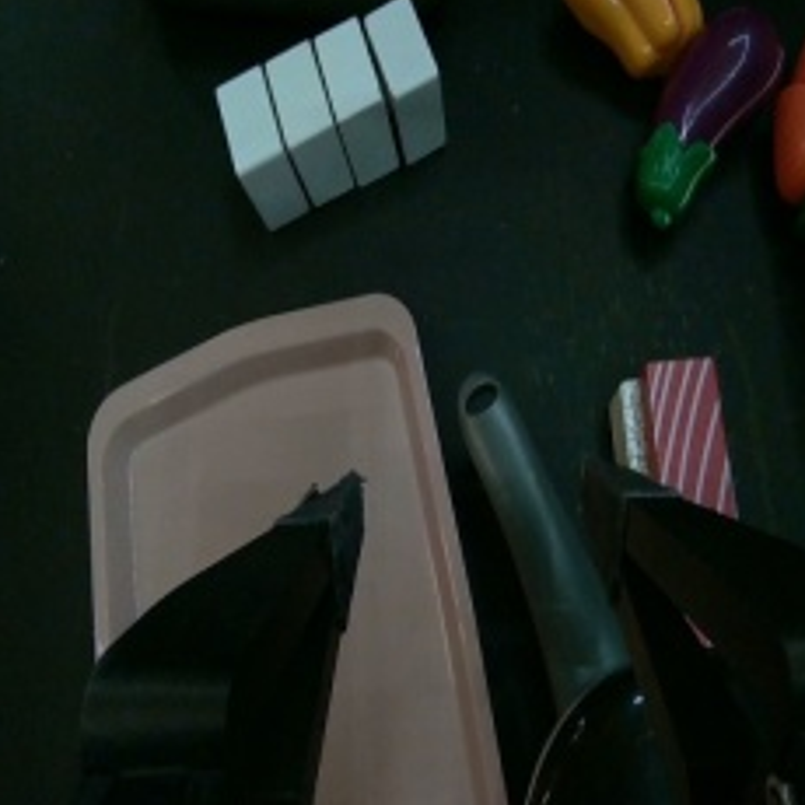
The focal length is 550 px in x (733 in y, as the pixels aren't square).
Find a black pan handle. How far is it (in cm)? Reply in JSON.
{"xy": [526, 505], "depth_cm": 19.2}
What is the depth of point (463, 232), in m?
0.255
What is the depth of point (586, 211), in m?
0.252
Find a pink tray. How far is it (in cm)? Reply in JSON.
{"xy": [243, 505], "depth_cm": 23.9}
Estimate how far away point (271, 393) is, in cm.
24.9
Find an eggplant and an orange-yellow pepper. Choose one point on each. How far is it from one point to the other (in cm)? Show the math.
Eggplant: pixel (708, 85), depth ≈ 22.4 cm
Orange-yellow pepper: pixel (631, 12), depth ≈ 23.7 cm
Offset across the image ≈ 4.1 cm
Depth offset = 23.7 − 22.4 = 1.3 cm
Total distance = √(offset across the image² + depth offset²) = √(4.1² + 1.3²) = 4.3 cm
